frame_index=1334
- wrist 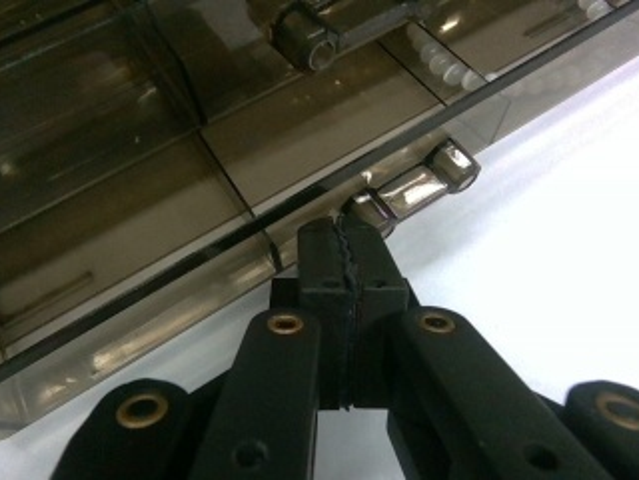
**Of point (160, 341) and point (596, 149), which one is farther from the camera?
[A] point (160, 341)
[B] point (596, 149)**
B

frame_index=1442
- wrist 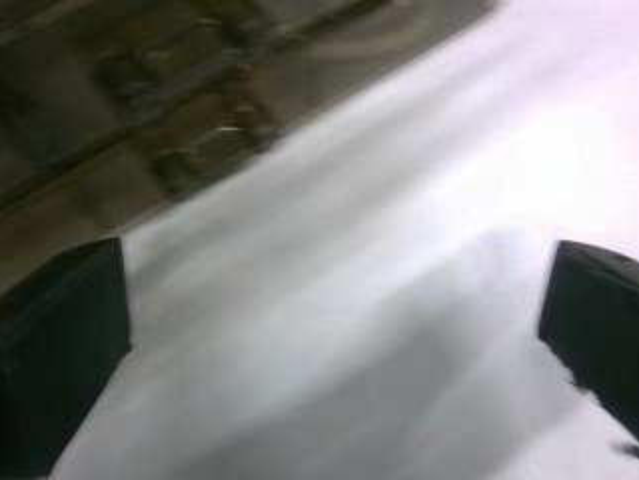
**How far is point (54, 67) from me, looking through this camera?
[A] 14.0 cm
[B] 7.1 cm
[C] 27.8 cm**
B

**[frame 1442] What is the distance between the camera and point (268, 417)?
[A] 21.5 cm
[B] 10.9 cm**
B

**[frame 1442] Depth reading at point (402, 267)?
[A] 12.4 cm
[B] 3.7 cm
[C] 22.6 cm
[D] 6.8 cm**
A

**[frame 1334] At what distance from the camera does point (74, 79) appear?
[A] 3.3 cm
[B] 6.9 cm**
B

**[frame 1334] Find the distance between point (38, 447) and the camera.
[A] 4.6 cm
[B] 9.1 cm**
B

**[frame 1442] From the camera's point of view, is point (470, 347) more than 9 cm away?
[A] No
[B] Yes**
B

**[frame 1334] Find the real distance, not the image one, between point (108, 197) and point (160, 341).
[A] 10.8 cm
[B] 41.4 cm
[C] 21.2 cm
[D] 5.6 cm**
D

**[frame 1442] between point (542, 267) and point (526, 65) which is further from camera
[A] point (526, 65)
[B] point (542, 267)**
A

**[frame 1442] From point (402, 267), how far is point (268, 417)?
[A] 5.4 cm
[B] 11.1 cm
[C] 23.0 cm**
A

